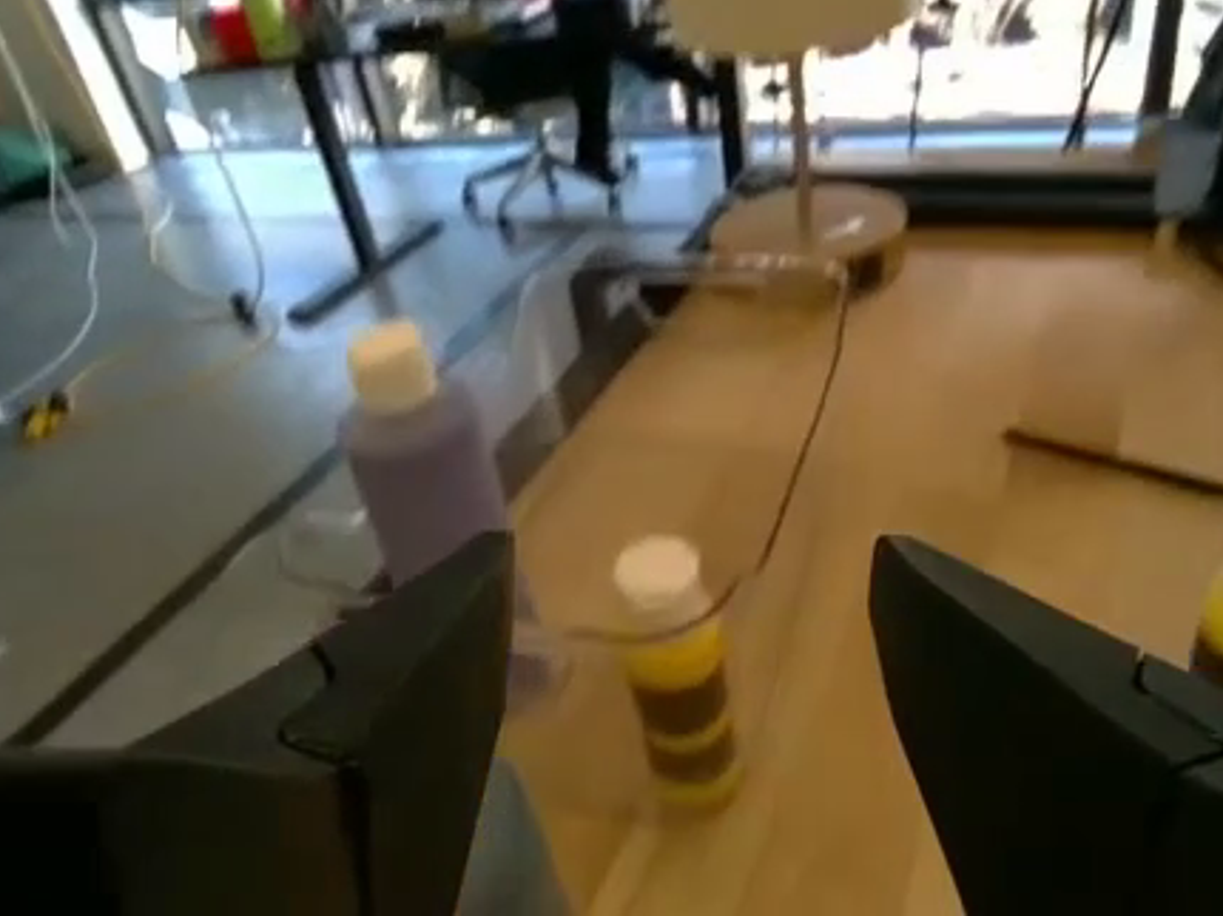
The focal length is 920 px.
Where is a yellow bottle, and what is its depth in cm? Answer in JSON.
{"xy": [669, 664], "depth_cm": 29.0}
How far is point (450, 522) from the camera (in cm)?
32.5
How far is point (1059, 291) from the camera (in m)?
0.59
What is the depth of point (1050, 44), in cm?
293.3
